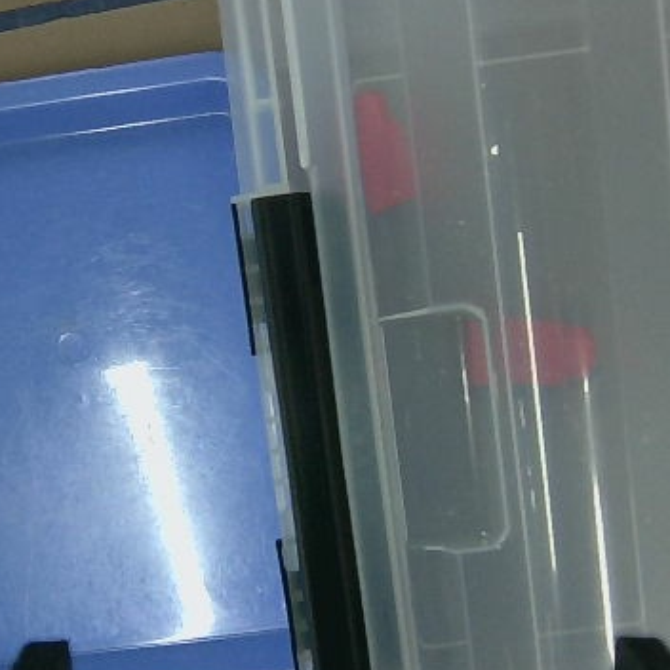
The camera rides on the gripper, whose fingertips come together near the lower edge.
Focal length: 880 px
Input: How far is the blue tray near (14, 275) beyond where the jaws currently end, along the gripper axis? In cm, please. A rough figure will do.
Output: About 32 cm.
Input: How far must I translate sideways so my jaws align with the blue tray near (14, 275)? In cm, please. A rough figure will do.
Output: Approximately 15 cm left.
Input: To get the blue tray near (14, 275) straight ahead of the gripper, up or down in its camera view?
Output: That's a move up.
